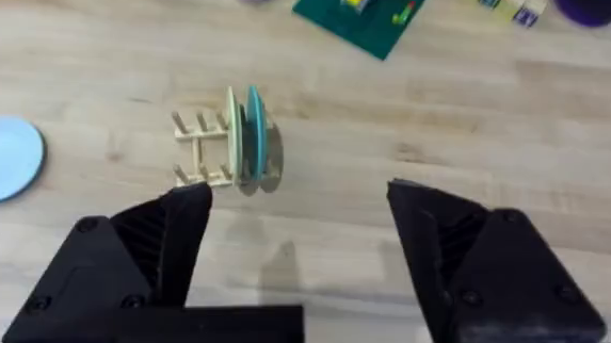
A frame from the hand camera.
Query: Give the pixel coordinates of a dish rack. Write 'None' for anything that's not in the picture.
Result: (x=202, y=148)
